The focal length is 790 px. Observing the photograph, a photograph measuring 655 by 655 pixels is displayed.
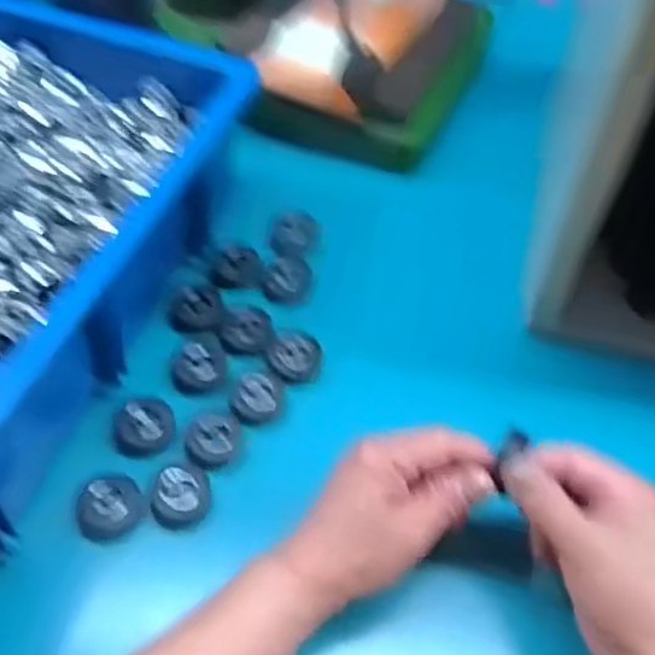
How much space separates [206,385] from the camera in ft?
1.703

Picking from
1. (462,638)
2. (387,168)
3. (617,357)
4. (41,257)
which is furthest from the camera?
(387,168)

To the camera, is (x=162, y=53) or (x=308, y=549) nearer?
(x=308, y=549)

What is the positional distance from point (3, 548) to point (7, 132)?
29.7 centimetres

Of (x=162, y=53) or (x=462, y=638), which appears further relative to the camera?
(x=162, y=53)

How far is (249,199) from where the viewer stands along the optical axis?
23.78 inches

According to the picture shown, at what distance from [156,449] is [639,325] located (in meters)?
0.350

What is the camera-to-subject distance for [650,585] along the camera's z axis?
37.7cm

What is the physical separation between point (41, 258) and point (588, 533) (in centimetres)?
37.7

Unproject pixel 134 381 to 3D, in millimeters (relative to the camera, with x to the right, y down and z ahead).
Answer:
(-130, 37, 523)

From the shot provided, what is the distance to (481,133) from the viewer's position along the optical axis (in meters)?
0.701

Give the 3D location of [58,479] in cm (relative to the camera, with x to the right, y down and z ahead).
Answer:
(-16.3, 9.3, 46.9)

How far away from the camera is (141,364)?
537 millimetres

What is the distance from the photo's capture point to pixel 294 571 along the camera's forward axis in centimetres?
38.7

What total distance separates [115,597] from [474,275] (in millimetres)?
345

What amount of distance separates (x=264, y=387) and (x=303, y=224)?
0.150 metres

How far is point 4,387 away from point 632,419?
0.431m

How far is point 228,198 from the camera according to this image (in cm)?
59.7

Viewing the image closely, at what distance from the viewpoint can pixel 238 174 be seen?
61.1 cm

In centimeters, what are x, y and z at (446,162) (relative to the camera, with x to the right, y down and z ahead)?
(10.1, -14.0, 68.2)

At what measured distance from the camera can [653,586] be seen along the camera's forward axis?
0.377 metres

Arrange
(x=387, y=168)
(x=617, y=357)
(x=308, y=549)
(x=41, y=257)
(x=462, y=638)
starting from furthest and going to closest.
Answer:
(x=387, y=168) → (x=617, y=357) → (x=41, y=257) → (x=462, y=638) → (x=308, y=549)

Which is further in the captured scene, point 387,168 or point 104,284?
point 387,168
